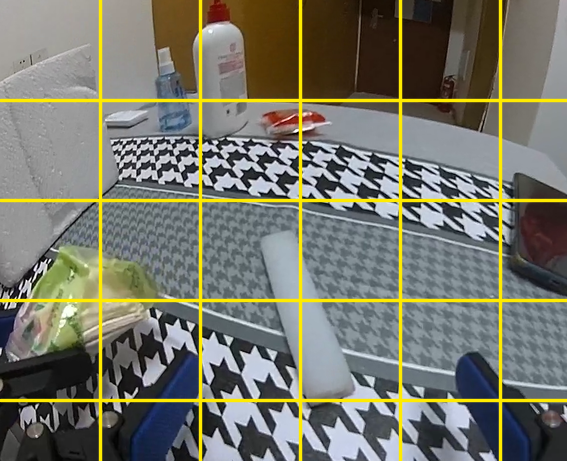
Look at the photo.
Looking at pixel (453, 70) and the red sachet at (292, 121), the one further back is pixel (453, 70).
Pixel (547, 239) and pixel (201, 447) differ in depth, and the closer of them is pixel (201, 447).
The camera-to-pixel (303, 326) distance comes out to 5.5 in.
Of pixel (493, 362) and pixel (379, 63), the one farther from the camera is pixel (379, 63).
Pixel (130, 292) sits 4.8 in from the camera.
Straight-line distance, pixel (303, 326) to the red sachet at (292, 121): 10.2 in.
